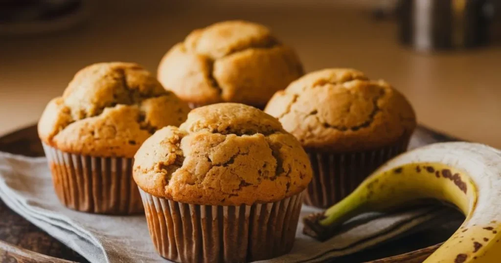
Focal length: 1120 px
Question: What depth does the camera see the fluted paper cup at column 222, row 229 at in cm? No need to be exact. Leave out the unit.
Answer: 48

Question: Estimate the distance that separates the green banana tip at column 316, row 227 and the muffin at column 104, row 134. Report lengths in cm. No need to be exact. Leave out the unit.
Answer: 11

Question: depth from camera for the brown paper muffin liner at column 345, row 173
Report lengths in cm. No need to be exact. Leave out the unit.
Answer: 55

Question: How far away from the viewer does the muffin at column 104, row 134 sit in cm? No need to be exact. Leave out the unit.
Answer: 53

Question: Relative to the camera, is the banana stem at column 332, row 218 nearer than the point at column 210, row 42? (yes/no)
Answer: Yes

